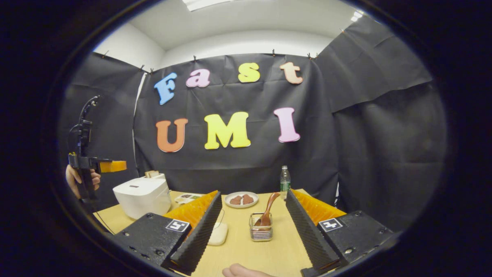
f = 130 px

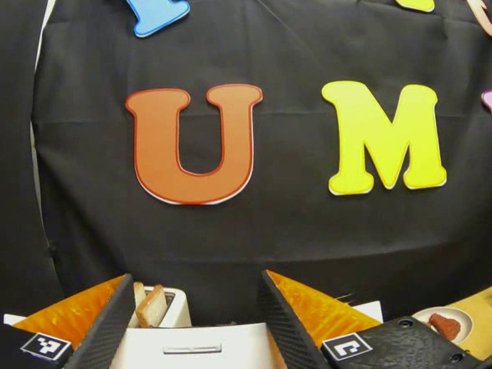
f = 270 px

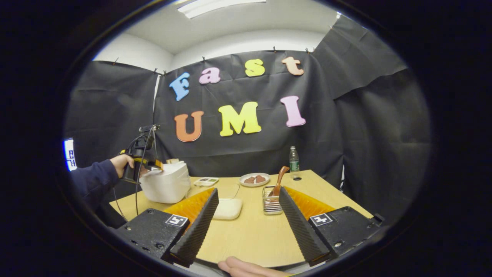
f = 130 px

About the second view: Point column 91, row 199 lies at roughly 55.5 cm from the camera.
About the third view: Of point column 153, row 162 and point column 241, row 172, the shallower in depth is point column 153, row 162.
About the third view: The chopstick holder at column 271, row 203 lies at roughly 38.2 cm from the camera.
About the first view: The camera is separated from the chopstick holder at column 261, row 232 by 31.4 cm.
